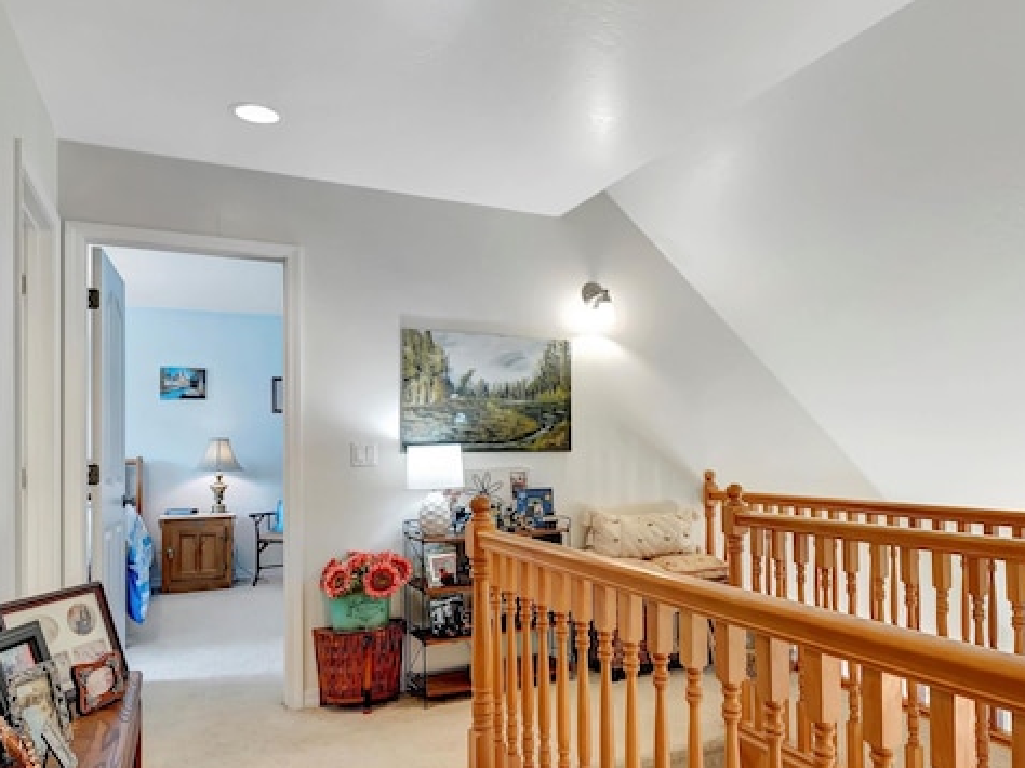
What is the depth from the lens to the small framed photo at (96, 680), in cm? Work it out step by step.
Edges: (75, 692), (127, 673)
Real size parallel to the image plane ≈ 10.5 cm
Size in pixels = √((127 − 75)² + (692 − 673)²) = 55 px
Focal length ≈ 750 px
Distance = focal length × real size ÷ size in pixels = 750 × 10.5 ÷ 55 = 143.2 cm
